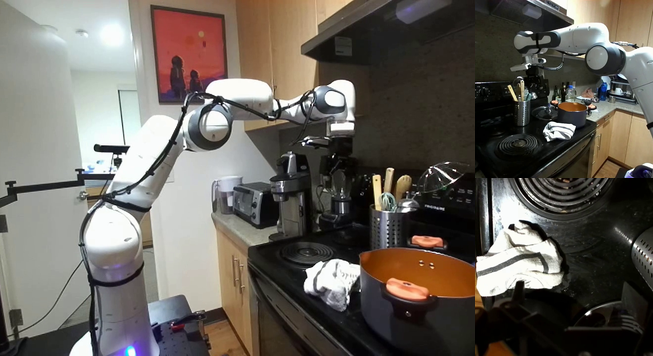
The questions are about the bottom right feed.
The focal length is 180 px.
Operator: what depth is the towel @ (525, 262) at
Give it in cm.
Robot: around 36.4 cm
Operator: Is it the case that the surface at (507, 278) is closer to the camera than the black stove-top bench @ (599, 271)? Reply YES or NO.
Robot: YES
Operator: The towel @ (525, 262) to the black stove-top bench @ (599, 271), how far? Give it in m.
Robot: around 0.181 m
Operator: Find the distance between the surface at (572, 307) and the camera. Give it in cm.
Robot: around 48.8 cm
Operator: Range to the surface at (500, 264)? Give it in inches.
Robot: around 14.5 in
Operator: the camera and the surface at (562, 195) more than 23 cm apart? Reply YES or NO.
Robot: YES
